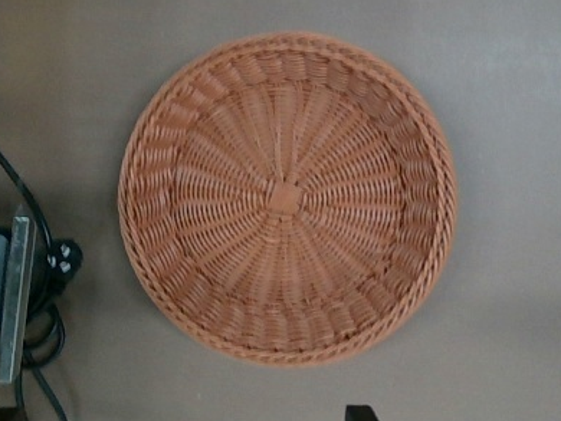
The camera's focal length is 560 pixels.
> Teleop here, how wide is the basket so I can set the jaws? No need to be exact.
29 centimetres
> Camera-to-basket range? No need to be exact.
51 centimetres
